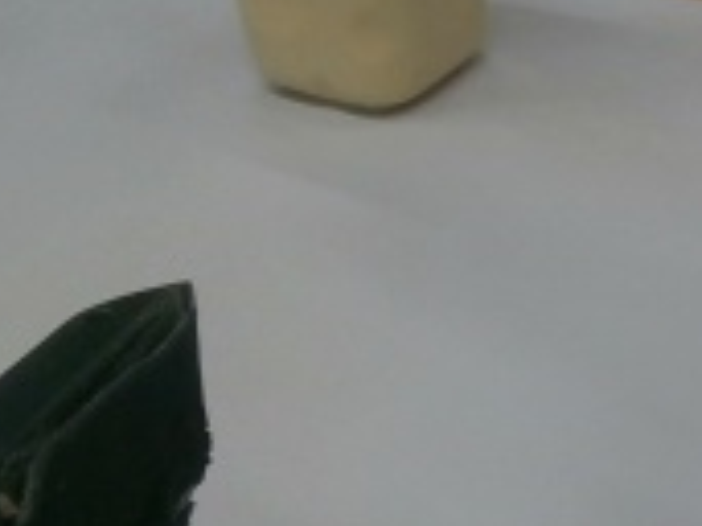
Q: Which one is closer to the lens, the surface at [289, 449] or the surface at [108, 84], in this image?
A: Should be the surface at [289, 449].
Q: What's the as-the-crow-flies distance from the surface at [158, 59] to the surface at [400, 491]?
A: Roughly 0.288 metres.
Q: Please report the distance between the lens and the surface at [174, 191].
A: Its depth is about 0.335 metres.
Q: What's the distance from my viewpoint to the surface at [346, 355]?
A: 0.250 metres, roughly.
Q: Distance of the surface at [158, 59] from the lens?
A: 0.434 metres from the camera.
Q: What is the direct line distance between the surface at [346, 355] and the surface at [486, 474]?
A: Around 0.058 metres, point to point.
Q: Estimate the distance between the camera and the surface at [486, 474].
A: It's roughly 0.209 metres from the lens.
